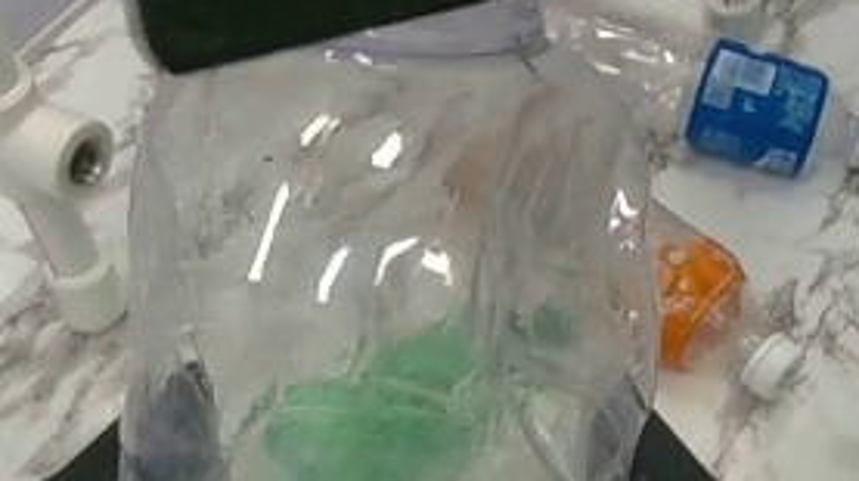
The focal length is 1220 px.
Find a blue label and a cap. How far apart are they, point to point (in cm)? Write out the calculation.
Blue label: at (761, 103), depth ≈ 67.5 cm
Cap: at (767, 373), depth ≈ 58.0 cm
Offset across the image ≈ 14.2 cm
Depth offset = 67.5 − 58.0 = 9.5 cm
Distance = √(offset across the image² + depth offset²) = √(14.2² + 9.5²) = 17.1 cm
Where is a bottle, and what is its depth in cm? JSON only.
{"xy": [395, 321], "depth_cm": 9.8}
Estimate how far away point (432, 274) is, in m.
0.099
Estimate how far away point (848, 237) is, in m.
0.680
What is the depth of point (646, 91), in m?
0.753
